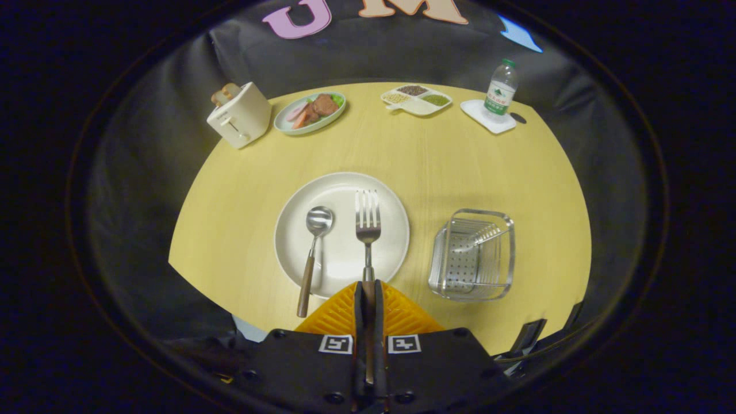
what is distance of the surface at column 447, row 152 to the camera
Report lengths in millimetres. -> 322 mm
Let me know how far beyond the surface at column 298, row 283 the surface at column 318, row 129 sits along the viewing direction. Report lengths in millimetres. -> 160 mm
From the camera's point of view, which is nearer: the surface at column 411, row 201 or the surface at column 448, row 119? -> the surface at column 411, row 201
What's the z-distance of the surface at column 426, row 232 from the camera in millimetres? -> 272 mm
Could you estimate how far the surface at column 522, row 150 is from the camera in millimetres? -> 303 mm
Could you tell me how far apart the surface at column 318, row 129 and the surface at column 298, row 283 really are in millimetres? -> 383 mm
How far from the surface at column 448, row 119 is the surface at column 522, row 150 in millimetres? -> 195 mm
